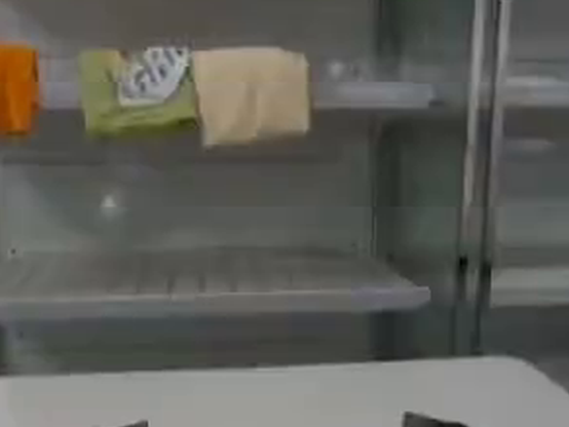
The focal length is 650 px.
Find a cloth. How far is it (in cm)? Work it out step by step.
Location: (250, 78)
Edges: (197, 99), (308, 89)
Size in pixels = √((308 - 197)² + (99 - 89)²) = 111 px
Real size ≈ 19.0 cm
Depth = focal length × real size / size in pixels = 650 × 19.0 / 111 = 111.3 cm
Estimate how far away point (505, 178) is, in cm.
152.8
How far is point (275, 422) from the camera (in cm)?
52.3
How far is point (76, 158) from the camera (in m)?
1.45
